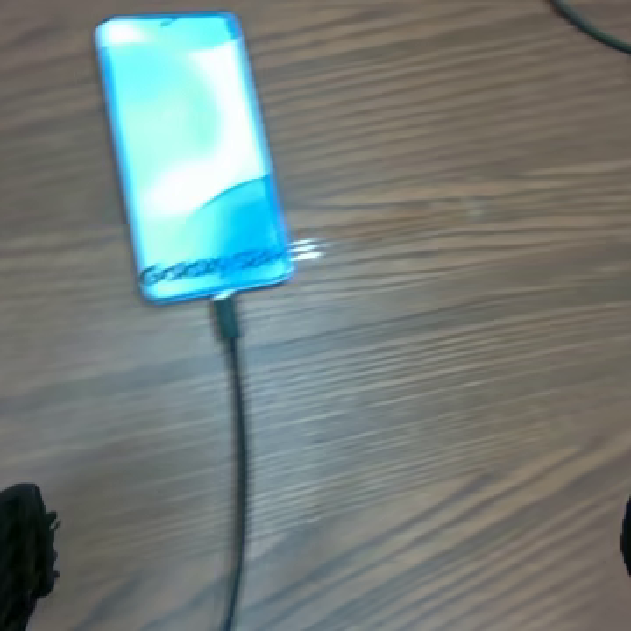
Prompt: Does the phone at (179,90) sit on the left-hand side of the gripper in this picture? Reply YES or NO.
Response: YES

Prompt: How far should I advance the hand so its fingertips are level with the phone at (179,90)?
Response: roughly 0.249 metres

